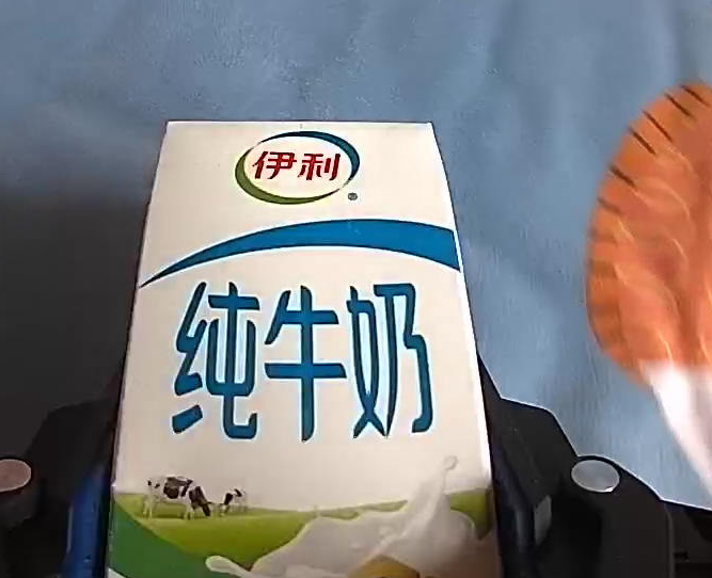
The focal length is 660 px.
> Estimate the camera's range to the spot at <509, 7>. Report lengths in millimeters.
~214 mm
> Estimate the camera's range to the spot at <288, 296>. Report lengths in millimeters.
~96 mm
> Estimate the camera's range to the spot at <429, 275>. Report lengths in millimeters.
~100 mm
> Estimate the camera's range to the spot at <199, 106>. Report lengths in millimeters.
~193 mm
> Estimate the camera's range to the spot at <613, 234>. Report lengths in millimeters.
~173 mm
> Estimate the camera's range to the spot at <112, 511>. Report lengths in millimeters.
~79 mm
